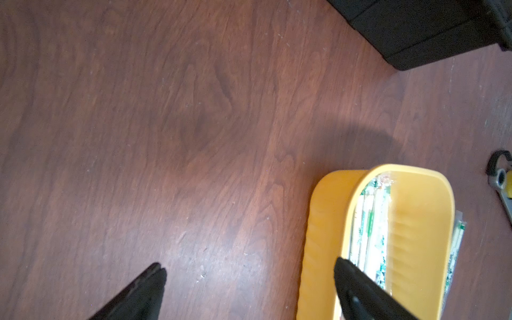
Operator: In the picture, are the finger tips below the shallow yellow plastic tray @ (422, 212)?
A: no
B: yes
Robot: B
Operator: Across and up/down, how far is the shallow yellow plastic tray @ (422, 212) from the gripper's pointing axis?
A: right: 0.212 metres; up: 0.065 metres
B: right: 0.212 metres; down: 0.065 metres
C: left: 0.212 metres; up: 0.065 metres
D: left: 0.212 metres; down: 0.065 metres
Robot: B
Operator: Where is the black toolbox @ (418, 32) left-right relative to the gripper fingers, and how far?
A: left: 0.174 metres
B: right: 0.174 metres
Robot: B
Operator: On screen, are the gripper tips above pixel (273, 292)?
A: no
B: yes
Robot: B
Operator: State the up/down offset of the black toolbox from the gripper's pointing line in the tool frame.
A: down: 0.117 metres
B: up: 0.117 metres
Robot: B
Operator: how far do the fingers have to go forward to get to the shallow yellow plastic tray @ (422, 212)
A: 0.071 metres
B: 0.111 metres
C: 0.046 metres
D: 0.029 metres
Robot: B
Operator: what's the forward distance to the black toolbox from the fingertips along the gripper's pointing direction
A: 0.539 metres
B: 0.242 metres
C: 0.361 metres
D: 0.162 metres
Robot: D
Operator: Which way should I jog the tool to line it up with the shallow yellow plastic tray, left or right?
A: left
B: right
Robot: B
